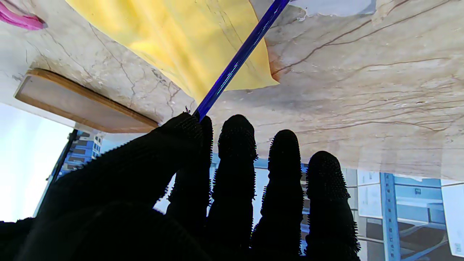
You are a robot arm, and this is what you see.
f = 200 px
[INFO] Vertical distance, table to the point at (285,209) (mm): 106
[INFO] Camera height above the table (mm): 106
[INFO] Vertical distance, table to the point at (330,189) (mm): 90
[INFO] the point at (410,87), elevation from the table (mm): 0
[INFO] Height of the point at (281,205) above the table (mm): 104
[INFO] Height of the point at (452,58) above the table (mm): 0
